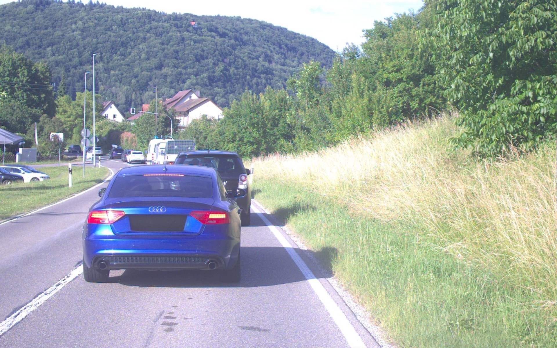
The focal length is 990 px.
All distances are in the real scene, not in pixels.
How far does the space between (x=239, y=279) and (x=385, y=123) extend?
32.8m

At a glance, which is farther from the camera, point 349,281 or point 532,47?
point 532,47

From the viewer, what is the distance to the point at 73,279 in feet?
39.5

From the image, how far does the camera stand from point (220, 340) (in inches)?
322

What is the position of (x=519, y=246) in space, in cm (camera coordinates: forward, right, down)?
(1175, 287, 89)

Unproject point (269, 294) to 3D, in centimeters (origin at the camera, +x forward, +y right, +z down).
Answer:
(1081, -8, 134)

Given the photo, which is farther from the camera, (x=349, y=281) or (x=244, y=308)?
(x=349, y=281)

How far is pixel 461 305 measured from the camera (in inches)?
345

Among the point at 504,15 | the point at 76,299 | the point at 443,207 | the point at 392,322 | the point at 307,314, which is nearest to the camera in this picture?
the point at 392,322

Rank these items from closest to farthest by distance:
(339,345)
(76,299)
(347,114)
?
1. (339,345)
2. (76,299)
3. (347,114)

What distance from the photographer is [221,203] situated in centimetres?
1094

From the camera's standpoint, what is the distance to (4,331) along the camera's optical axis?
8.46m

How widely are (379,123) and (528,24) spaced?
23.6 metres

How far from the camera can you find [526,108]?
21836 mm

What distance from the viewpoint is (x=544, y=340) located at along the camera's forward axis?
7.23 meters

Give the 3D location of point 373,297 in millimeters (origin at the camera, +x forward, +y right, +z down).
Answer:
(10070, 981, 1284)

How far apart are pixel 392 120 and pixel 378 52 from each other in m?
10.2

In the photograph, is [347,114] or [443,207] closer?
[443,207]

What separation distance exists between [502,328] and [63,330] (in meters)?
3.68

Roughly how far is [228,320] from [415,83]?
143ft

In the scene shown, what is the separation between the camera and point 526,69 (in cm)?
2286

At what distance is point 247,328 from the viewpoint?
28.7 ft

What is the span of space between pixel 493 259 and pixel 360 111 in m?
34.8
